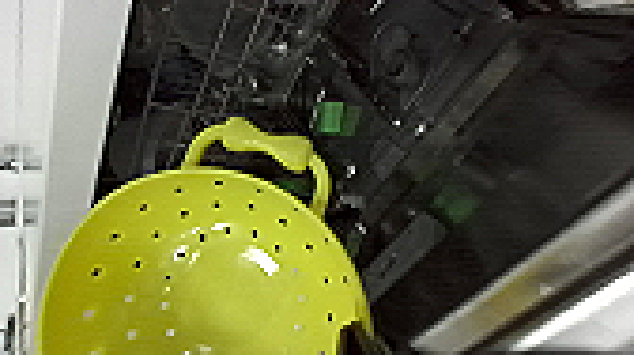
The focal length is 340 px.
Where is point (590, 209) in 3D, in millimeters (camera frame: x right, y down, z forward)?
(122, 14, 151)

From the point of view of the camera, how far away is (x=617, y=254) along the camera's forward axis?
0.149 metres

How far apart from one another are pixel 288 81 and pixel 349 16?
6.15 inches

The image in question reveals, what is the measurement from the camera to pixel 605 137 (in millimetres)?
162

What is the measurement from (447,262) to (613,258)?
0.079 metres

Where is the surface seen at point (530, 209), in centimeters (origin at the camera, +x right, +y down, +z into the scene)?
(11.2, 1.7, 17.8)

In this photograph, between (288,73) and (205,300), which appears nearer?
(205,300)

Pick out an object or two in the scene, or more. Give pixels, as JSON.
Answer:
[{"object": "yellow-green perforated bowl", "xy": [201, 273]}]

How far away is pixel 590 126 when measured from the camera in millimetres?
171

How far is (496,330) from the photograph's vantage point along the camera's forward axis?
181 mm

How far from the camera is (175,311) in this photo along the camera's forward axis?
7.11 inches

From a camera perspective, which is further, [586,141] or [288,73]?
[288,73]

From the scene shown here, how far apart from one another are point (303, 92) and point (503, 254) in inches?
19.25

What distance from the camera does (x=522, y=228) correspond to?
176mm

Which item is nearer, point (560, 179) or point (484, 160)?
point (560, 179)

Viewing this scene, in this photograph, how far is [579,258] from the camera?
155mm

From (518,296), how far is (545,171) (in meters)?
0.067

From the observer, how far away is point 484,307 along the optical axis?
181mm
